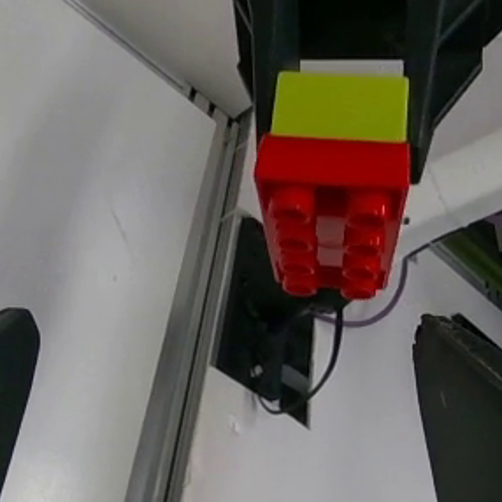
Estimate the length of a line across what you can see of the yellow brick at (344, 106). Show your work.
True size: about 3.1 cm
Edge pixels: (276, 104), (406, 109)
Size in pixels = sqrt((406 - 276)^2 + (109 - 104)^2) = 130 px
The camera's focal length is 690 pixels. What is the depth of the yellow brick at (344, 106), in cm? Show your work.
Distance from the camera = focal length * true size / size in pixels = 690 * 3.1 / 130 = 16.5 cm
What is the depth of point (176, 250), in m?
0.656
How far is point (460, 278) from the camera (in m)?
1.061
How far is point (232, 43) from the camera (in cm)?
80.2
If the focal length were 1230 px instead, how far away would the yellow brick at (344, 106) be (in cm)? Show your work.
Distance from the camera = focal length * true size / size in pixels = 1230 * 3.1 / 130 = 29.3 cm
